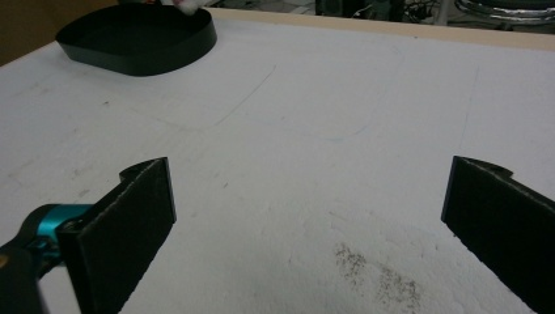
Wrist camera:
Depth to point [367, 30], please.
~36.6 cm.
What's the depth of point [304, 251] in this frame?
~17.4 cm.
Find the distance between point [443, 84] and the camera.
~26.4 cm.
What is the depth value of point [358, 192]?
~19.7 cm.
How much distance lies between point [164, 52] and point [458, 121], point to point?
~32.7 cm.
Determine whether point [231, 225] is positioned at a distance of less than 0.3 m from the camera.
Yes.
